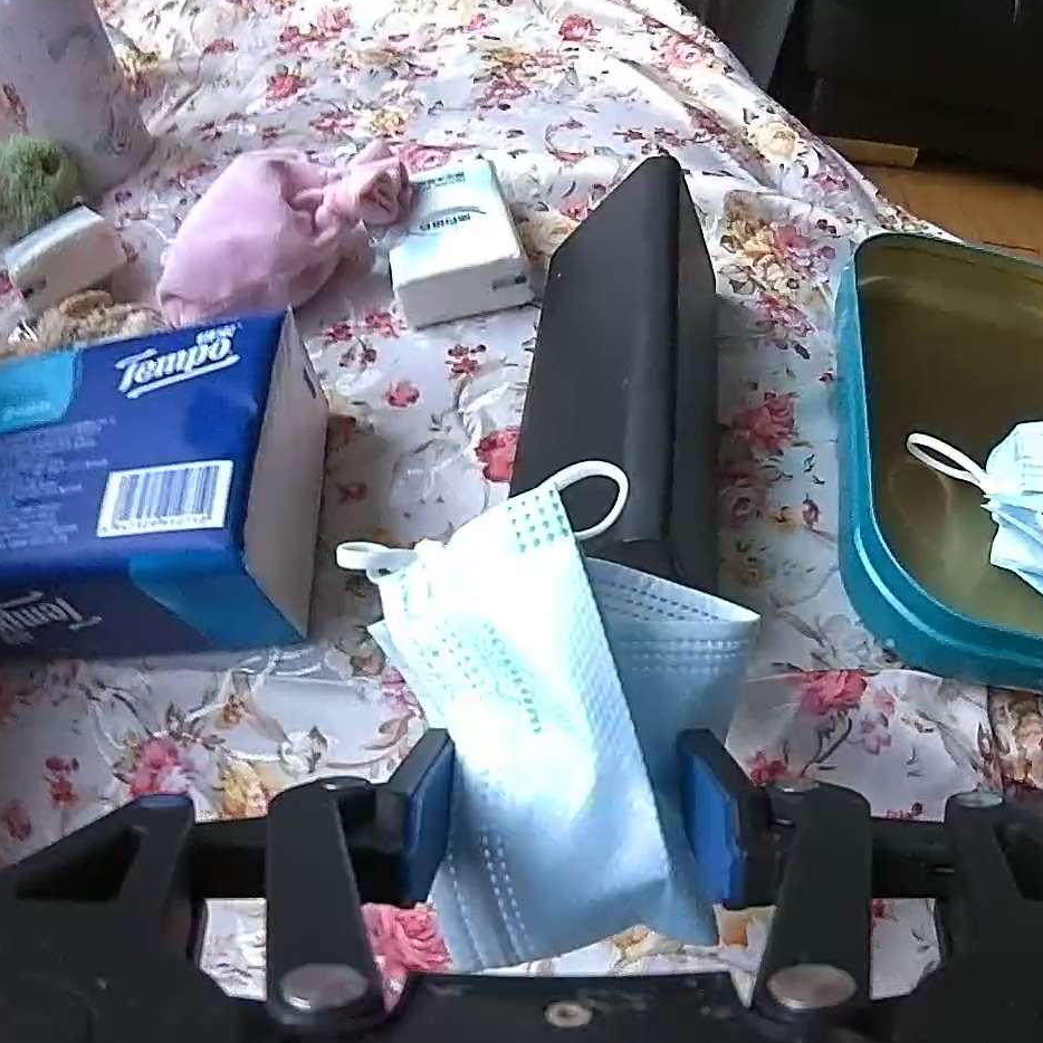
(1) Quick check: the white tissue pack @ (455, 259) wider than 0.02m?
A) No
B) Yes
Solution: B
(2) Depth estimate for the floral cloth @ (325, 28), please.
A) 0.33m
B) 0.48m
Solution: B
